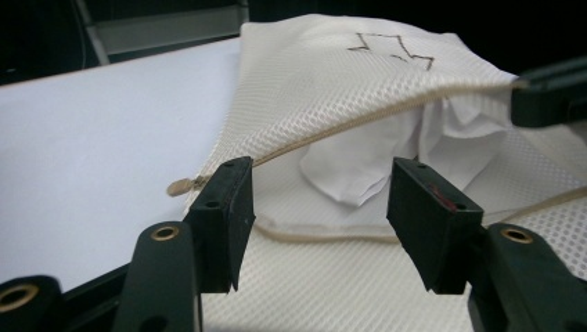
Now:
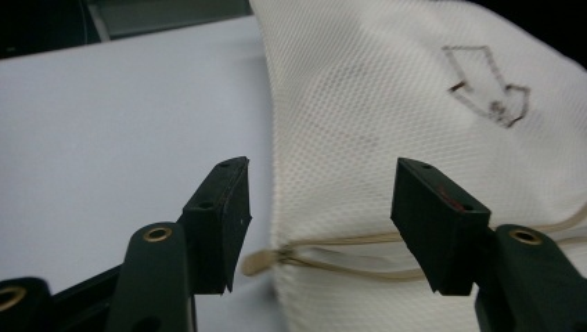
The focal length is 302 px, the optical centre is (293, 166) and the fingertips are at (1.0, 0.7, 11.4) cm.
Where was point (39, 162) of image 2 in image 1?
[52, 173]
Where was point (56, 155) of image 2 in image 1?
[67, 166]
